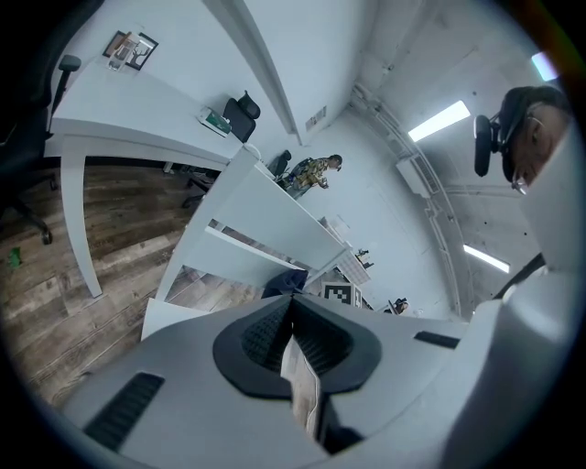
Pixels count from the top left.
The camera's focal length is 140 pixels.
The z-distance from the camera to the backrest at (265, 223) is 0.22 m.
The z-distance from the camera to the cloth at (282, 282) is 0.30 m.
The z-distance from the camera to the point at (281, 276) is 0.32 m.
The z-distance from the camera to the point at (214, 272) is 0.25 m.
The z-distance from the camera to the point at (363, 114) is 2.36 m.
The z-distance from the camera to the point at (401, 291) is 3.18 m.
